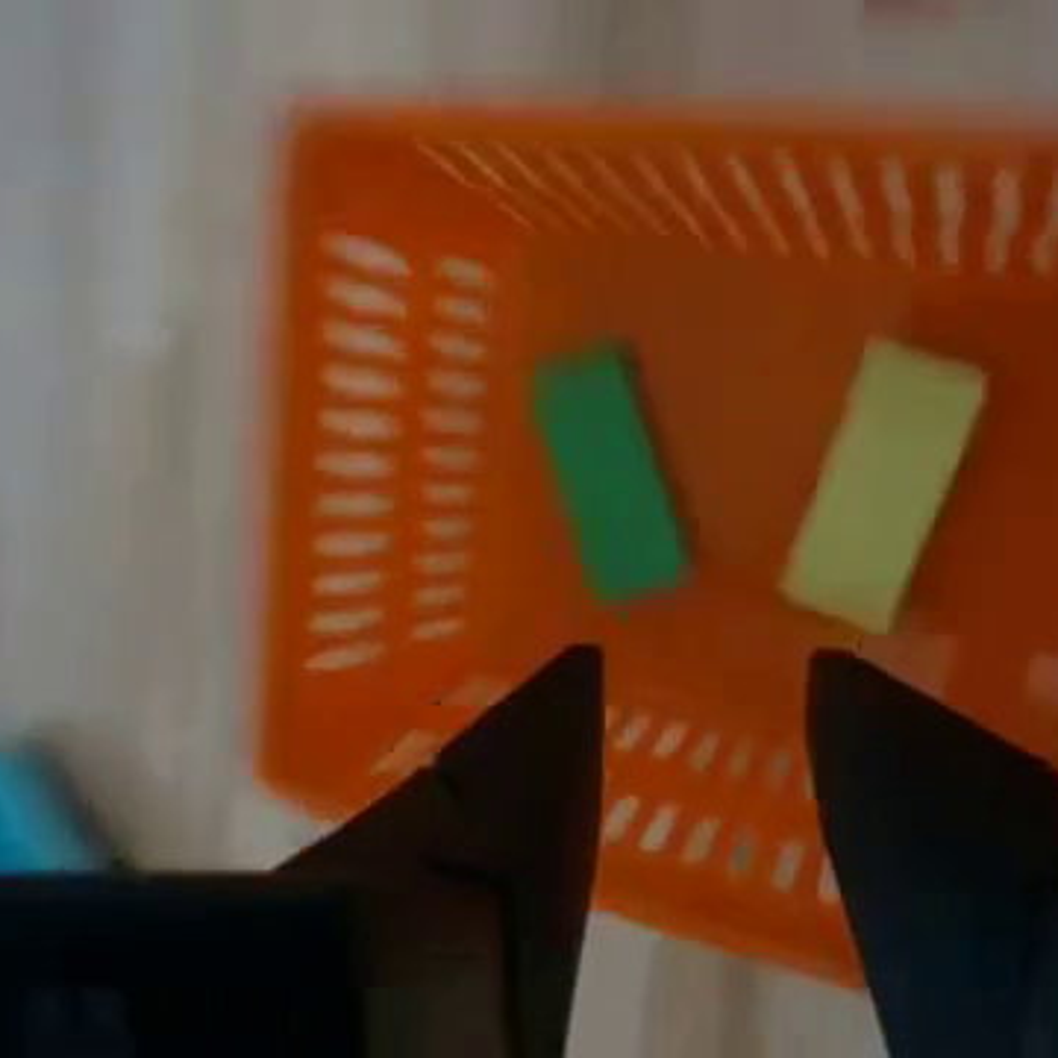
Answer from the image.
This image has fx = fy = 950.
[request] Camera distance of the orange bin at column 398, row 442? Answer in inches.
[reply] 7 in
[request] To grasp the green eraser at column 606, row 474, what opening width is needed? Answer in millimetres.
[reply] 21 mm
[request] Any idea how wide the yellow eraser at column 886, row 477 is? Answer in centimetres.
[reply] 2 cm
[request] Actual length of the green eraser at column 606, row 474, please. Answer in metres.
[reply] 0.05 m
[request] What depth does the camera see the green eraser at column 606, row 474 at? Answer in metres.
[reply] 0.18 m
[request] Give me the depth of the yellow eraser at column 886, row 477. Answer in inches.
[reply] 7 in
